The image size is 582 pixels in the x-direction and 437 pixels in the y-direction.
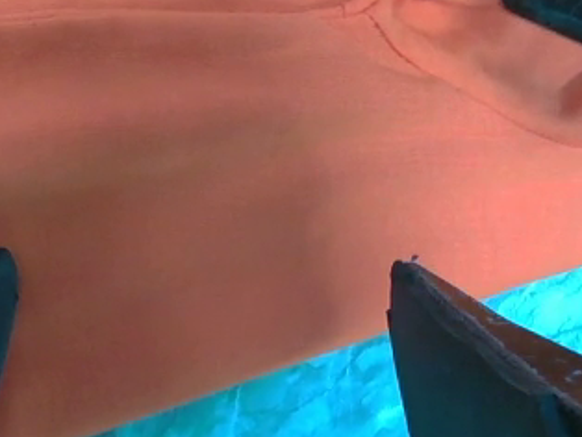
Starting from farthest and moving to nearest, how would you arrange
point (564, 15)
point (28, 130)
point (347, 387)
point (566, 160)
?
point (566, 160) → point (347, 387) → point (564, 15) → point (28, 130)

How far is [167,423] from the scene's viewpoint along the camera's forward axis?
0.179m

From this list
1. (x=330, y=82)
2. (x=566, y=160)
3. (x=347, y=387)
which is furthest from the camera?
(x=566, y=160)

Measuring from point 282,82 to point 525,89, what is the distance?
8.0 centimetres

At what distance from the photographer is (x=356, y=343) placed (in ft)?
0.688

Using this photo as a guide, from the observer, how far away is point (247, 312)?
185 mm

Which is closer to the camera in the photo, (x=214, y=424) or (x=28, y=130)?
(x=28, y=130)

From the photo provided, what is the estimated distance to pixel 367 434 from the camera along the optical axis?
218 millimetres

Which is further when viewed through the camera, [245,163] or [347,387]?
[347,387]

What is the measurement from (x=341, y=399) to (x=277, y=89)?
90 mm

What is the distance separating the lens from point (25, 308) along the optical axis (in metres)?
0.152

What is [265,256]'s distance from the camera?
185mm

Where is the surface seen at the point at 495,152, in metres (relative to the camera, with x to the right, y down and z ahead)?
(0.062, -0.020, 0.228)

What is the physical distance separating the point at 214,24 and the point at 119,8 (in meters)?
0.023

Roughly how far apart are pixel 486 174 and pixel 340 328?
0.068m

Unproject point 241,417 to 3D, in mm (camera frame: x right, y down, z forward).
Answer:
(-13, 52, 191)

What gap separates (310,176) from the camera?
0.620 feet

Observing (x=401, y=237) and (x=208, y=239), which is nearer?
(x=208, y=239)

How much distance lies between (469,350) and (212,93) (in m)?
0.092

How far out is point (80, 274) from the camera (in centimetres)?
15.7

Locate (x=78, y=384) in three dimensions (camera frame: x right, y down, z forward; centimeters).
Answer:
(-4.8, 3.7, 16.2)

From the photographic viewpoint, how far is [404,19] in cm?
19.6
